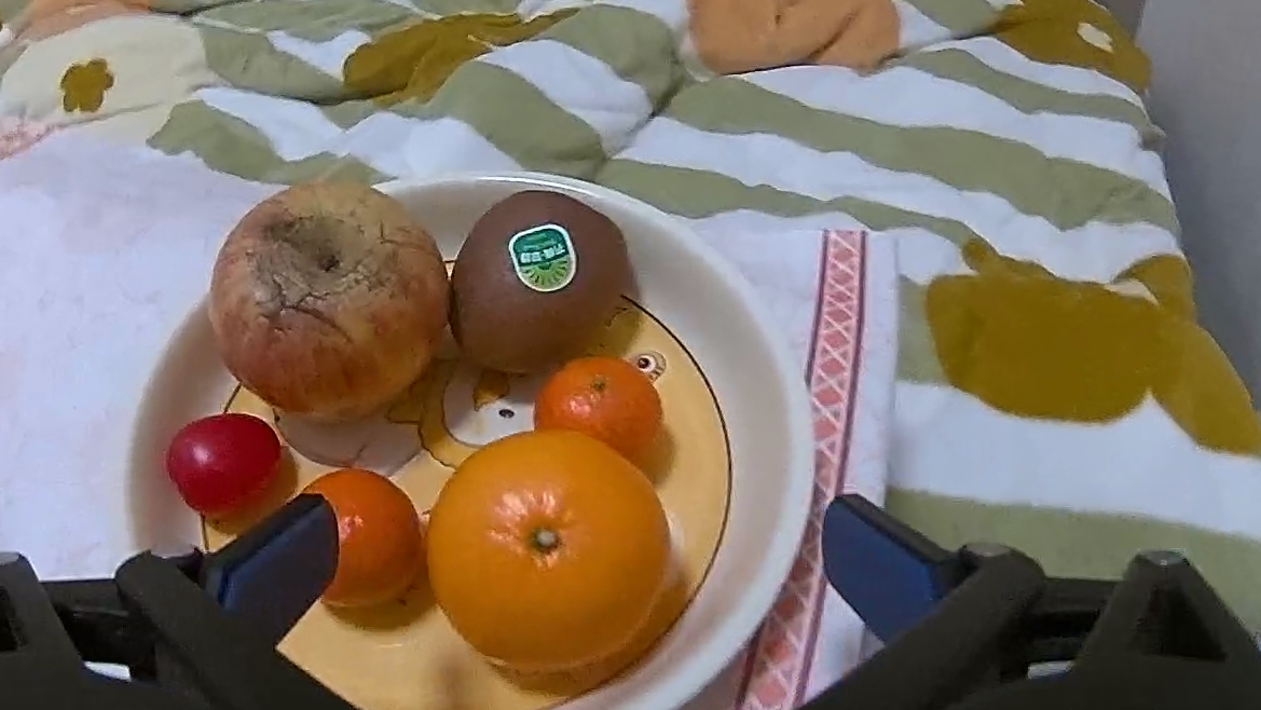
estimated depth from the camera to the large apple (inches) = 8.3
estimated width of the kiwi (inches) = 1.9
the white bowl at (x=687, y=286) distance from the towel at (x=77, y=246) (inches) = 10.6
